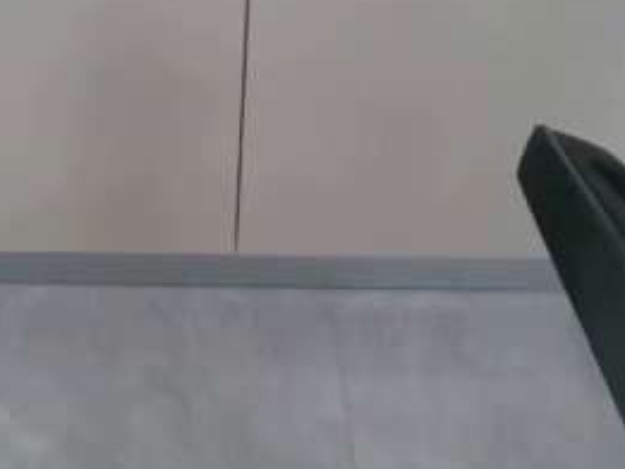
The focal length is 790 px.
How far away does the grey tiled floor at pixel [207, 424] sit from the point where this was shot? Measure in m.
0.891 m.
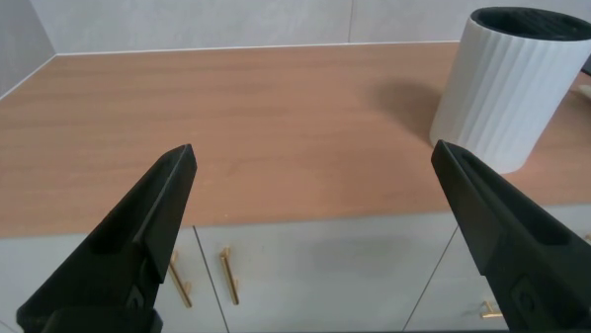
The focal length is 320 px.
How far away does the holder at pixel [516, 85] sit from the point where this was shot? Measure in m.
0.404 m.
